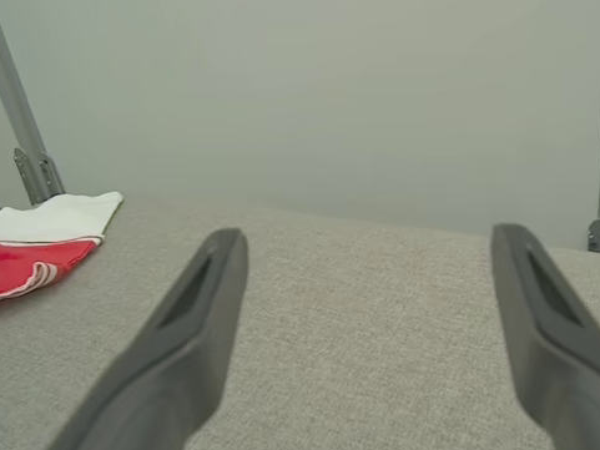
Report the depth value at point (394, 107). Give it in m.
0.749
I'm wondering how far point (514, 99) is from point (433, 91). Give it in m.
0.095
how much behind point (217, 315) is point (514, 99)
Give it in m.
0.570
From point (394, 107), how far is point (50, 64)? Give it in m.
0.627
